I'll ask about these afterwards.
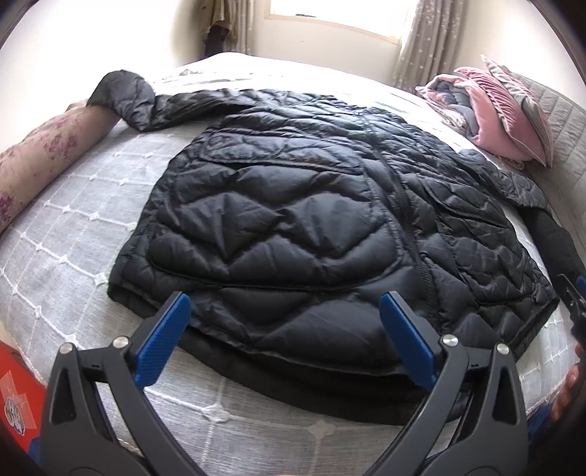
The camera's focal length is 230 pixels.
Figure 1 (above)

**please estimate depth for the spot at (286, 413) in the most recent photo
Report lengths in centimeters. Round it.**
Approx. 11 centimeters.

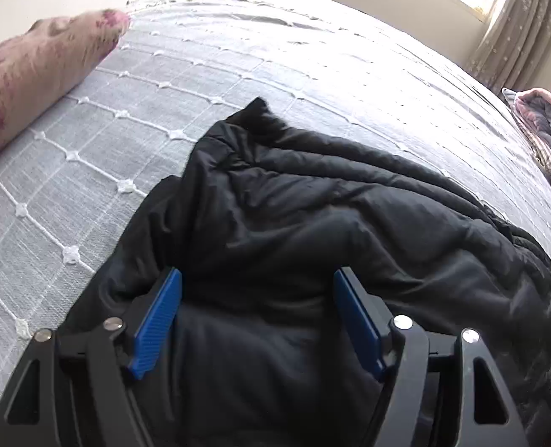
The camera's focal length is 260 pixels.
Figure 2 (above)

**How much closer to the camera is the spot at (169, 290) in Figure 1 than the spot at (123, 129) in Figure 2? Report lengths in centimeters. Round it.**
6 centimeters.

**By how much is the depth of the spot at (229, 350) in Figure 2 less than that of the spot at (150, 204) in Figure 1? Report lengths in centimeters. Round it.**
7 centimeters.

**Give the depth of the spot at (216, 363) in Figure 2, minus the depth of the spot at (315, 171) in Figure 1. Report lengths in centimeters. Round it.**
-9 centimeters.

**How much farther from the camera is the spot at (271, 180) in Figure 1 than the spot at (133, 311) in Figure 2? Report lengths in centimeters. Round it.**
11 centimeters.

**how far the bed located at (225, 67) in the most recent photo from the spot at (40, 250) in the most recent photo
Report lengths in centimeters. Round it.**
Approx. 30 centimeters.

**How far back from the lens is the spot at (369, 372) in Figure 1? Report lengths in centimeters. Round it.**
Approx. 11 centimeters.

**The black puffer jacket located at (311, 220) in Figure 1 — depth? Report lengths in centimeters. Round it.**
Approx. 16 centimeters.

